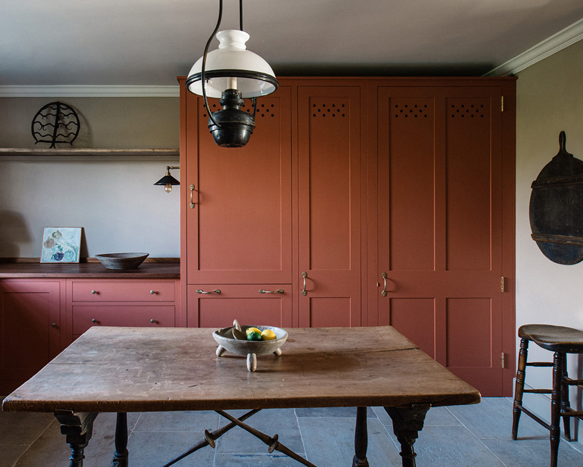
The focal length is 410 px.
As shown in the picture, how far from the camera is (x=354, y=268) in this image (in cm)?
330

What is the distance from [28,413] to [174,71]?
2.96 metres

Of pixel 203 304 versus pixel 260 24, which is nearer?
pixel 260 24

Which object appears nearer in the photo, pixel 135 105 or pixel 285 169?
pixel 285 169

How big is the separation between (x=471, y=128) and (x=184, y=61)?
2.36 meters

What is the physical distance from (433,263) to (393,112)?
1.25 metres

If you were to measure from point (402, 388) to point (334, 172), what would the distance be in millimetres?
2113

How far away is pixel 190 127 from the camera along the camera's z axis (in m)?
3.27

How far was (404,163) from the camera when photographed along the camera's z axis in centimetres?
331

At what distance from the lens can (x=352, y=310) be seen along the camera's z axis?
330 centimetres

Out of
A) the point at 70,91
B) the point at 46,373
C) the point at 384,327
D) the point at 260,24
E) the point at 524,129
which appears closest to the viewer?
the point at 46,373

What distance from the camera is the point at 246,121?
1.52 meters

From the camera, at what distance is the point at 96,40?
2.92 metres

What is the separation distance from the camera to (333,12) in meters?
2.53

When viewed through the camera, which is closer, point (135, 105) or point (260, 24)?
point (260, 24)

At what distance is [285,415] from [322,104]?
2397mm

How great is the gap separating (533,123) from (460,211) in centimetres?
82

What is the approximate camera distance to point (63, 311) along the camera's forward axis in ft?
10.8

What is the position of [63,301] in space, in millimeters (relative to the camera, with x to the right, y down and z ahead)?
(-1823, 548, 3305)

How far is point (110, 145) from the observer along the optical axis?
4.01 metres

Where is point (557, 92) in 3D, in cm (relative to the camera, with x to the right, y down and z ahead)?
(184, -98, 286)

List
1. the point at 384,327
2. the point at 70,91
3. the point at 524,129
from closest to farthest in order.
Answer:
1. the point at 384,327
2. the point at 524,129
3. the point at 70,91

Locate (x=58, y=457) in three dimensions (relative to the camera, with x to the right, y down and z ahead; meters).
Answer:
(-1.41, 1.35, 2.49)
